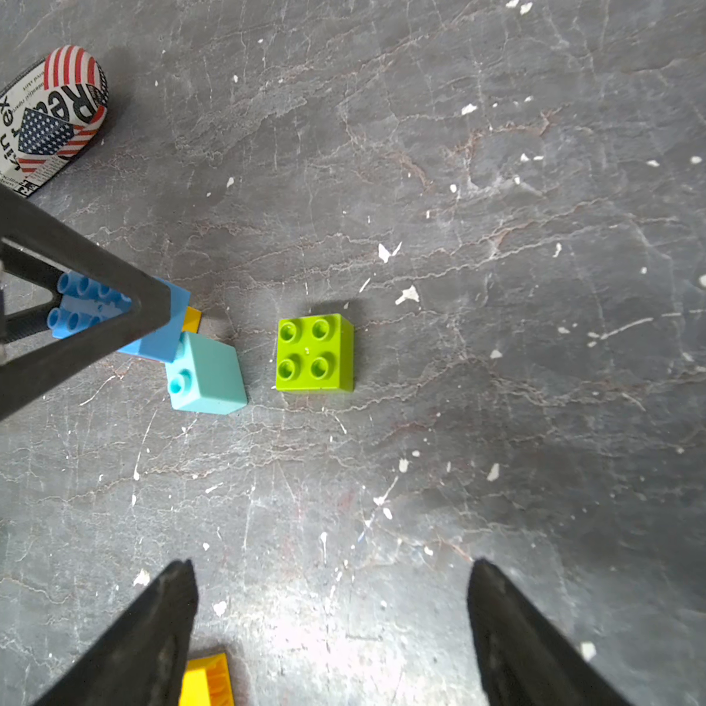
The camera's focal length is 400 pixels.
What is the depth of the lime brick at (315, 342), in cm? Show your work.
True size ≈ 3.1 cm
Opposite edges: (315, 316), (315, 390)
Size in pixels = 390 − 316 = 74 px
Depth = focal length × true size / size in pixels = 400 × 3.1 / 74 = 16.8 cm
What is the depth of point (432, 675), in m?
0.154
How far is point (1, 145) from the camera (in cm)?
28.1
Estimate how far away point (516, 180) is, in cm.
17.6
